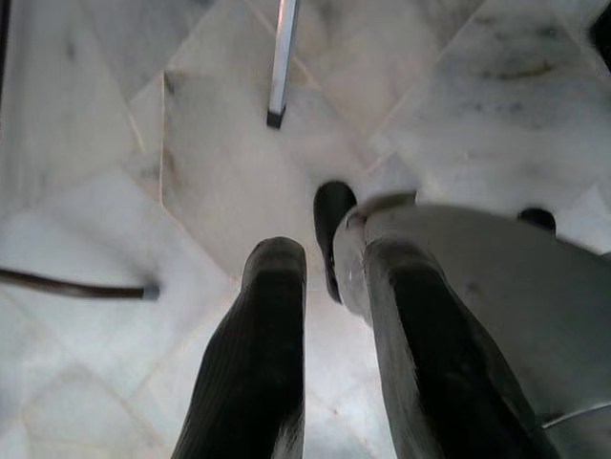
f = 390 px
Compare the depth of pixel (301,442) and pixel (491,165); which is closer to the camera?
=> pixel (301,442)
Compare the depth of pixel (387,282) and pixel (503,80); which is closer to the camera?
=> pixel (387,282)
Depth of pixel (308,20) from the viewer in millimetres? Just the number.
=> 595
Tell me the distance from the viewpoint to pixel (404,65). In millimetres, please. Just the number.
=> 603
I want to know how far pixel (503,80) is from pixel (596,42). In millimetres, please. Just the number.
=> 150
